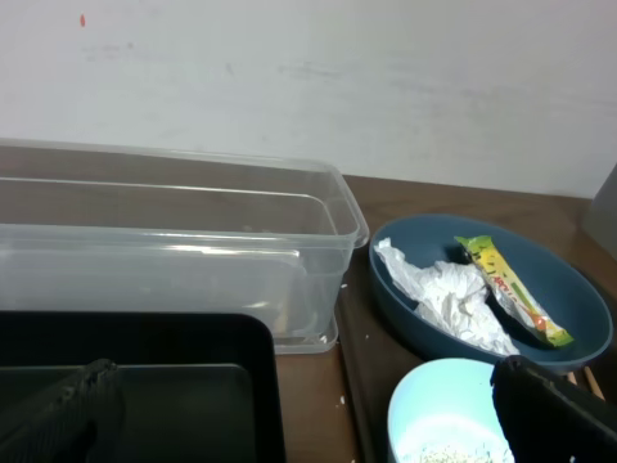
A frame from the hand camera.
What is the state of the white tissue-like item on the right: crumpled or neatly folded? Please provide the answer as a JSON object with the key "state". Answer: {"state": "crumpled"}
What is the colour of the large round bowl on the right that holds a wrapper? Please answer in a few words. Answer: Dark blue
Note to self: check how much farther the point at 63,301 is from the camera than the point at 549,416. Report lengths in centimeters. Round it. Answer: 20 cm
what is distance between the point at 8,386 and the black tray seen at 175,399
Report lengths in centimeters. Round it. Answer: 10 cm
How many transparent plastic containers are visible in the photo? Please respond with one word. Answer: One
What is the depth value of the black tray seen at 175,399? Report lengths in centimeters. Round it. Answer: 27 cm
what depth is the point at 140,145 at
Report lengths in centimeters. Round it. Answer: 57 cm
